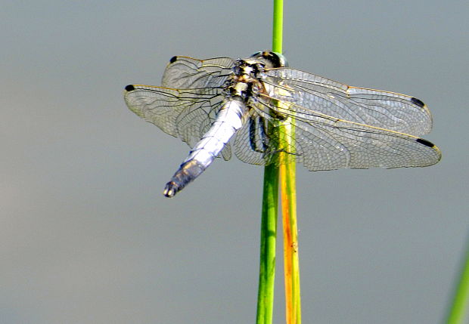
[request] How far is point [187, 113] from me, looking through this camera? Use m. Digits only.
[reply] 0.17
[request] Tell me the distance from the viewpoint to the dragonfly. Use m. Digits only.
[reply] 0.16
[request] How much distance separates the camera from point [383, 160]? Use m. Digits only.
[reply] 0.16
